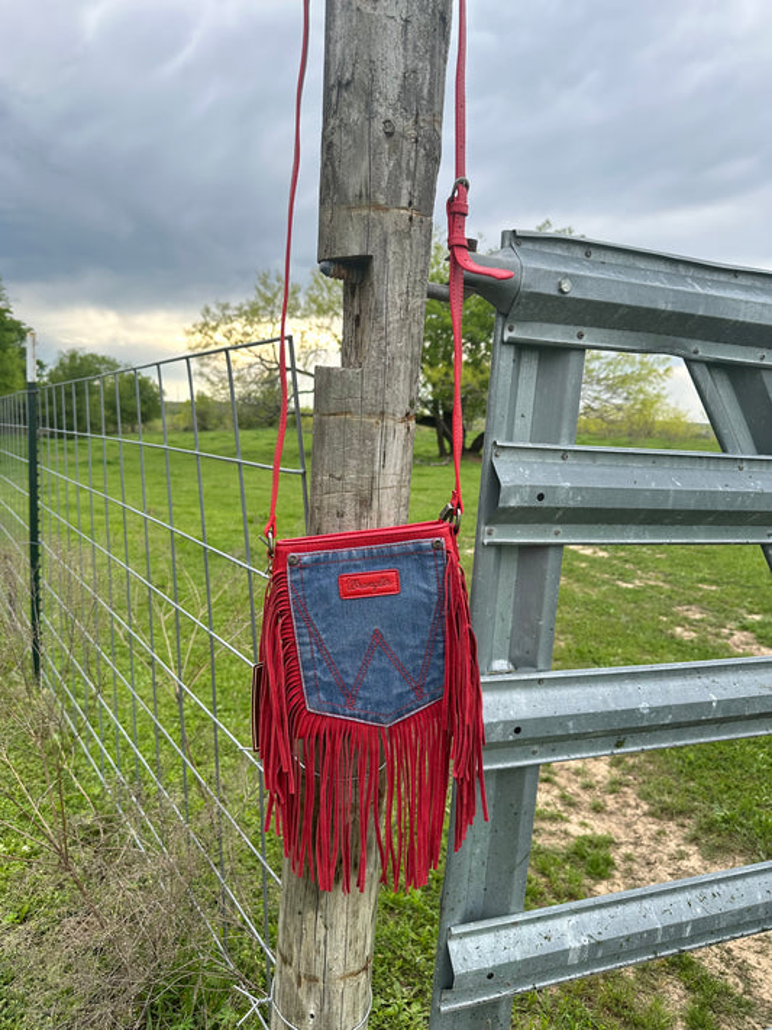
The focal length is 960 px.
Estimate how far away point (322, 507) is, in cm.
126.8
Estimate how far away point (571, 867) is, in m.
2.457
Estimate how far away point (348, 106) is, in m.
1.181
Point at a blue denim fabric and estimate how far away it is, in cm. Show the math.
Position in the image: (370, 630)
Opposite edges: (370, 546), (371, 723)
Size in pixels = √((371 − 370)² + (723 − 546)²) = 177 px
True size ≈ 21.9 cm
Depth = focal length × true size ÷ size in pixels = 960 × 21.9 ÷ 177 = 118.8 cm
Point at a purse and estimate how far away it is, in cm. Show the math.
Position in the image: (368, 700)
Opposite edges: (362, 888), (374, 529)
Size in pixels = √((374 − 362)² + (888 − 529)²) = 359 px
True size ≈ 45.0 cm
Depth = focal length × true size ÷ size in pixels = 960 × 45.0 ÷ 359 = 120.3 cm
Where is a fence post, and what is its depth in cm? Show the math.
Position in the image: (32, 506)
Opposite edges: (29, 332), (38, 680)
Size in pixels = √((38 − 29)² + (680 − 332)²) = 348 px
True size ≈ 123.4 cm
Depth = focal length × true size ÷ size in pixels = 960 × 123.4 ÷ 348 = 340.4 cm
